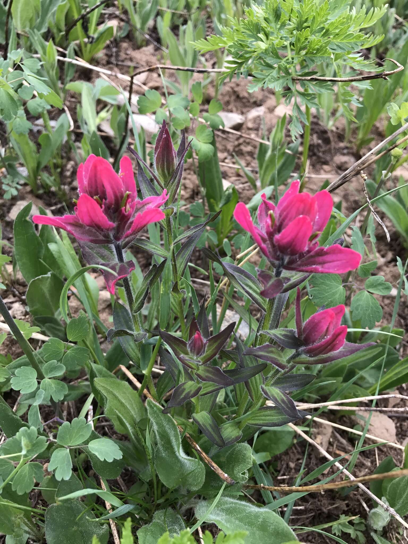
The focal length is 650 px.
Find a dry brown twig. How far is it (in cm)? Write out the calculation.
Location: (184, 434)
Endpoints: (120, 364), (231, 484)
Span in pixels = sqrt((231 - 120)**2 + (484 - 364)**2) = 163 px
Physical span ~ 6.4 cm
Distance = focal length * physical span / span in pixels = 650 * 6.4 / 163 = 25.5 cm
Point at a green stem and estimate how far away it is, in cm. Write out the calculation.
Location: (127, 287)
Endpoints: (117, 243), (137, 332)
Span in pixels = sqrt((137 - 117)**2 + (332 - 243)**2) = 91 px
Physical span ~ 3.4 cm
Distance = focal length * physical span / span in pixels = 650 * 3.4 / 91 = 24.3 cm
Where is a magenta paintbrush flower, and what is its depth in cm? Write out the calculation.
Location: (107, 205)
Endpoints: (32, 218), (166, 195)
Span in pixels = sqrt((166 - 32)**2 + (218 - 195)**2) = 136 px
Physical span ~ 4.6 cm
Distance = focal length * physical span / span in pixels = 650 * 4.6 / 136 = 22.0 cm
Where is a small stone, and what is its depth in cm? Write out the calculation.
Location: (379, 426)
Endpoints: (357, 411), (396, 437)
Span in pixels = sqrt((396 - 357)**2 + (437 - 411)**2) = 47 px
Physical span ~ 2.3 cm
Distance = focal length * physical span / span in pixels = 650 * 2.3 / 47 = 31.8 cm
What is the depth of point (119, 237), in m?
0.23
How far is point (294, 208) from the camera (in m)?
0.21
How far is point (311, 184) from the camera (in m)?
0.43
